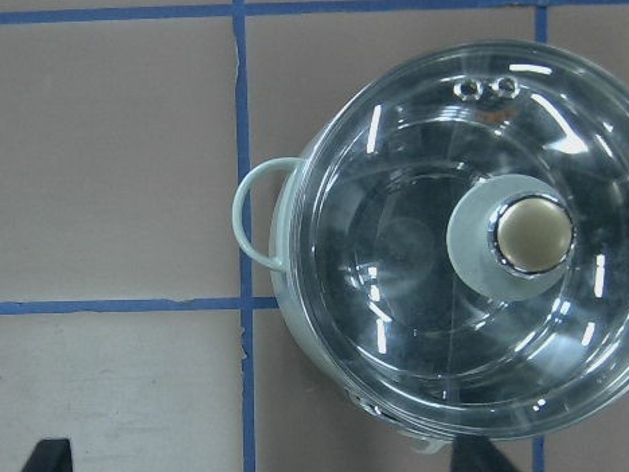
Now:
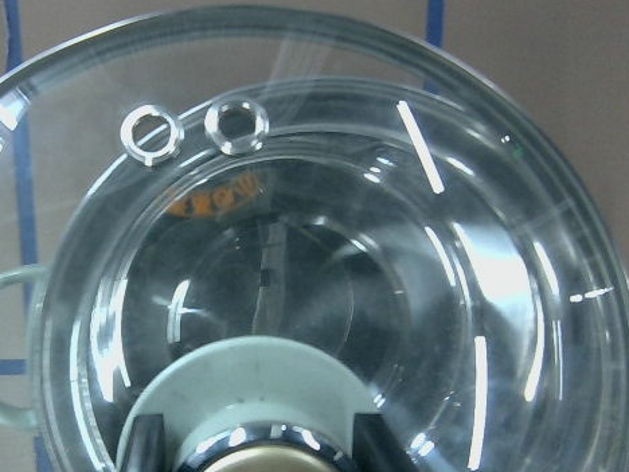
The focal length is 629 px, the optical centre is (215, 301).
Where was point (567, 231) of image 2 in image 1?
out of view
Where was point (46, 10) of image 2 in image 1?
[263, 44]
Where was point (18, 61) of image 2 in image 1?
[242, 80]
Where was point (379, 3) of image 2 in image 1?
[500, 30]
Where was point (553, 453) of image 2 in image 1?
out of view
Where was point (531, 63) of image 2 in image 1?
[615, 67]
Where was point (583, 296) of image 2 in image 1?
out of view
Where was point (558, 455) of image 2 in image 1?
out of view
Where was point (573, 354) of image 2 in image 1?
out of view
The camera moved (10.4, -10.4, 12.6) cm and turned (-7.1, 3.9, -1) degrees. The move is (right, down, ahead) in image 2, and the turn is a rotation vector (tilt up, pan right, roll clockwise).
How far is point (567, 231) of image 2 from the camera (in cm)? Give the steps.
Same point in image 1: out of view, so can't triangulate
Estimated depth ≈ 19.5 cm
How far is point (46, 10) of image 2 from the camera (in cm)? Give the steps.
Same point in image 1: (263, 44)
Lens distortion: small
Corrected for the turn = (263, 44) rotated by (7.1, -3.9, 1) degrees = (227, -51)
Disparity in x = 227 − 46 = 181 px
Pixels from centre = 227 − 215 = 12 px
Depth = (focal length × move right − pixels from centre × move ahead) ÷ disparity = (629 × 10.4 − 12 × 12.6) ÷ 181 = (6541.6 − 151.2) ÷ 181 = 6390.4 ÷ 181 = 35.3 cm
